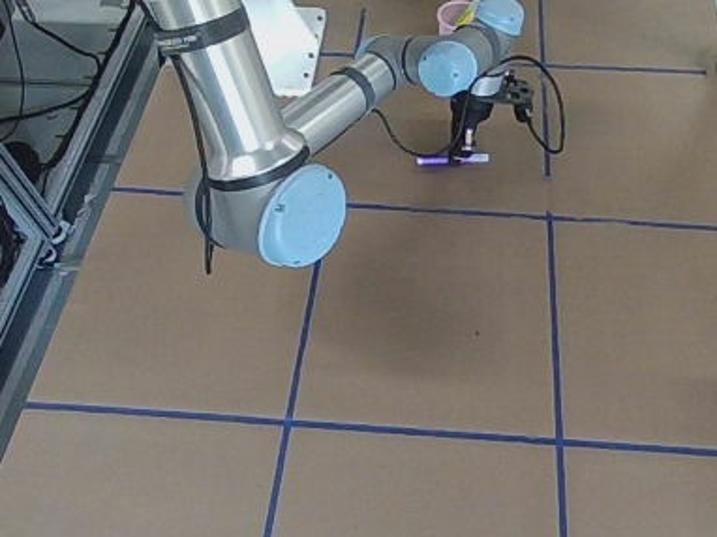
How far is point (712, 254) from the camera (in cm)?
119.4
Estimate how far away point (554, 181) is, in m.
1.29
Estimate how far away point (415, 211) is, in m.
1.25
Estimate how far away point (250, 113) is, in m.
0.71
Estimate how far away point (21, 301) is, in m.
2.02
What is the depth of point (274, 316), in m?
1.13
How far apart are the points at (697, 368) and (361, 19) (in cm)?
100.8
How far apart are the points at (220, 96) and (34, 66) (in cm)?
225.5
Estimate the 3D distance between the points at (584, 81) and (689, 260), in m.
0.46
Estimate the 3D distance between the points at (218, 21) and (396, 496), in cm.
66.4
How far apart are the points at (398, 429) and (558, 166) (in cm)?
58.3
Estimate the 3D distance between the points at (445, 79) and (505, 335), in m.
0.41
